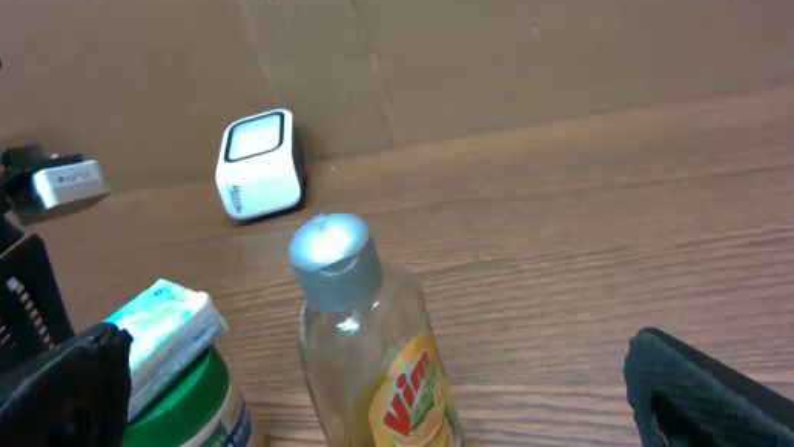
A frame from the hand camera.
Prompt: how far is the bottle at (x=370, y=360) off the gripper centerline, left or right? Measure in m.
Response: 0.007 metres to the left to line up with the bottle at (x=370, y=360).

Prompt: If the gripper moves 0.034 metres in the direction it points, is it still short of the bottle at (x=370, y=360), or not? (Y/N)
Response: Y.

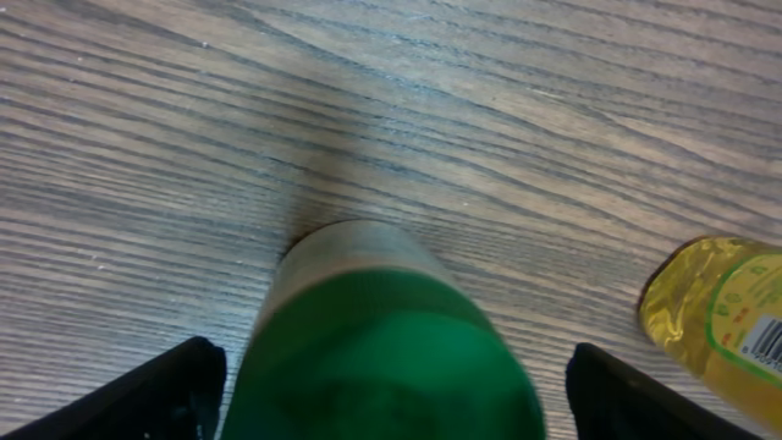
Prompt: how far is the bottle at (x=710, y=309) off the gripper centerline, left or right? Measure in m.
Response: 0.122 metres to the right to line up with the bottle at (x=710, y=309).

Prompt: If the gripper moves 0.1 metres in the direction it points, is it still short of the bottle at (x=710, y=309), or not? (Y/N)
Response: N.

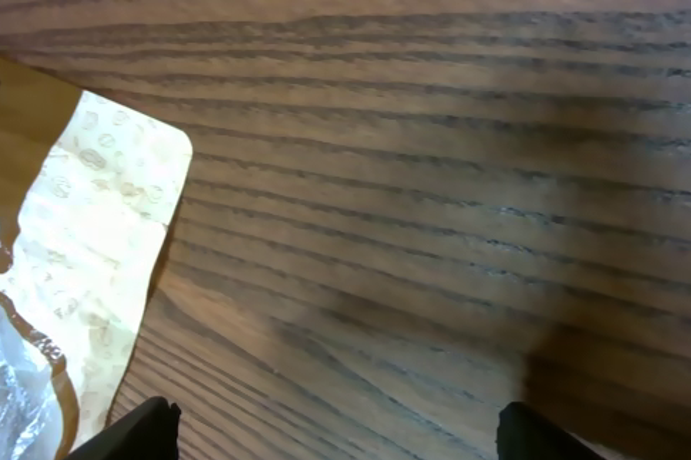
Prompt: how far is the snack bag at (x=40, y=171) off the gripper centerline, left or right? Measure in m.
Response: 0.094 metres to the left to line up with the snack bag at (x=40, y=171).

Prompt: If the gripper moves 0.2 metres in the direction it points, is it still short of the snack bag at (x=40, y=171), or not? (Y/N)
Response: N.

